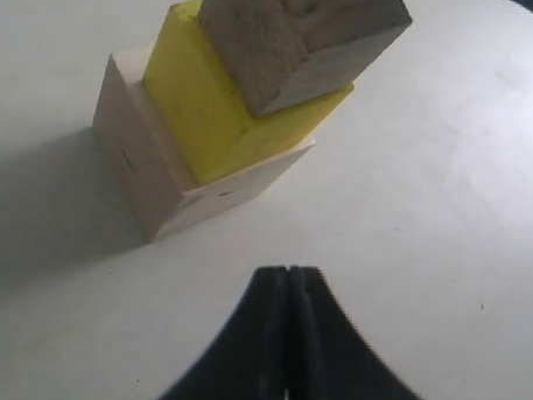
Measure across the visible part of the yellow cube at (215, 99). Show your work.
Physical span ~ 8.0 cm
Endpoints: (148, 62), (296, 145)
Span in pixels = sqrt((296 - 148)**2 + (145 - 62)**2) = 170 px
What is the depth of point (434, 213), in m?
0.417
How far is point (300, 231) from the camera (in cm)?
36.8
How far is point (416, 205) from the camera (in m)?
0.414
